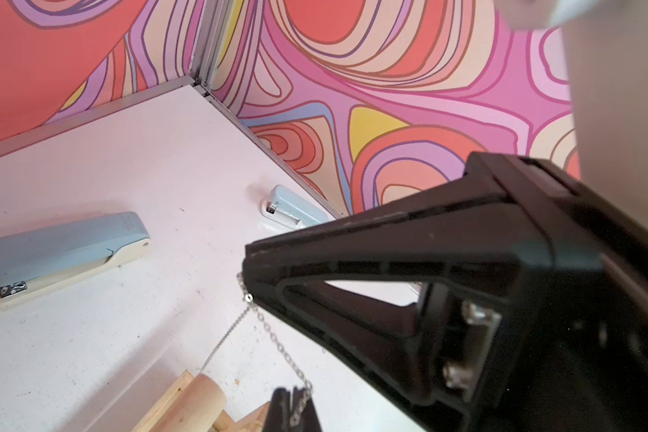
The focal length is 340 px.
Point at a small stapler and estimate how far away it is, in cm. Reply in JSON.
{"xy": [34, 262], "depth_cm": 30.6}
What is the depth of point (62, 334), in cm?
33.6
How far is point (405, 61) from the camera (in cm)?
48.7
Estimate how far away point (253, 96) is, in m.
0.657
